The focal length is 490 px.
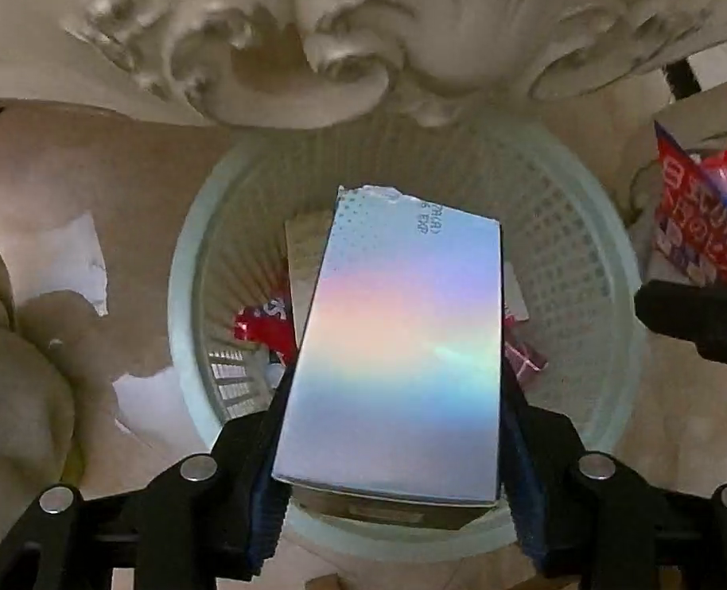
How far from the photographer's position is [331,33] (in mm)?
139

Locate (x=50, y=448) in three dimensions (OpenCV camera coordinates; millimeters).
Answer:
(-254, 127, 323)

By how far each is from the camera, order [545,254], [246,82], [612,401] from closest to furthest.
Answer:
[246,82], [612,401], [545,254]

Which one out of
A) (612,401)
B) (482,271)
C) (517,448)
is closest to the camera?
(517,448)

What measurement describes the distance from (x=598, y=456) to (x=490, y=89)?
0.519ft

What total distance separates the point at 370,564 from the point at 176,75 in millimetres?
441

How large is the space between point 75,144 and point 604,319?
0.520 m

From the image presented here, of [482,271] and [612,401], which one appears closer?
[482,271]

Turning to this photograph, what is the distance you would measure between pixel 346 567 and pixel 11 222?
1.606 ft

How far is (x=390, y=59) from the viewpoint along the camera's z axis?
154 millimetres

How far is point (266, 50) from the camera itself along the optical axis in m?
0.141

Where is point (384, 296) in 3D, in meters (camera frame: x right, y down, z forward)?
(0.004, 0.000, 0.101)

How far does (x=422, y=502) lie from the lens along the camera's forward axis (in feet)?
0.259

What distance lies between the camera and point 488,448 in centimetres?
8.3

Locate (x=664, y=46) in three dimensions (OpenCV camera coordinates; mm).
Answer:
(148, -121, 184)

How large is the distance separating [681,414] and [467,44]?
1.782 feet

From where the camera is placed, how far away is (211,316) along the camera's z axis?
232mm

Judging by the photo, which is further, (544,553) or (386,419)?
(386,419)

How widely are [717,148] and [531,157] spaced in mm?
261

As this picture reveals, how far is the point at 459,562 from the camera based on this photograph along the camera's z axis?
1.420ft

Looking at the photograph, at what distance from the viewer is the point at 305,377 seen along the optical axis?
91mm

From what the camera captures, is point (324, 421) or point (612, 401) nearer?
point (324, 421)

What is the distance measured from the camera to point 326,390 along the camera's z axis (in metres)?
0.090
